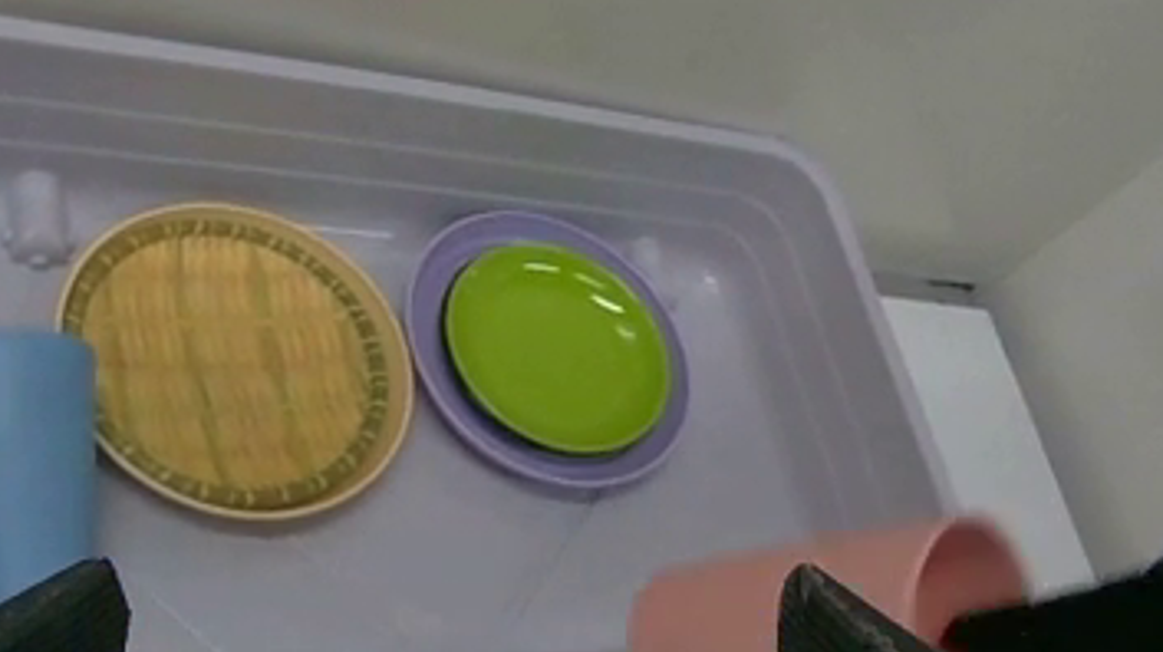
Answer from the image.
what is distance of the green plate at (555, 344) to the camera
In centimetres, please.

Somewhere near 82.5 centimetres.

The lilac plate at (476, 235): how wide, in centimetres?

Approximately 19.6 centimetres.

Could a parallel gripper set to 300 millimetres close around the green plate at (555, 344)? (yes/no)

yes

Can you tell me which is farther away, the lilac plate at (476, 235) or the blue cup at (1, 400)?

My answer is the lilac plate.

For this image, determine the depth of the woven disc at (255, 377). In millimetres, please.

Roughly 721 millimetres.

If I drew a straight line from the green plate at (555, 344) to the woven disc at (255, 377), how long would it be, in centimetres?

roughly 20.3 centimetres

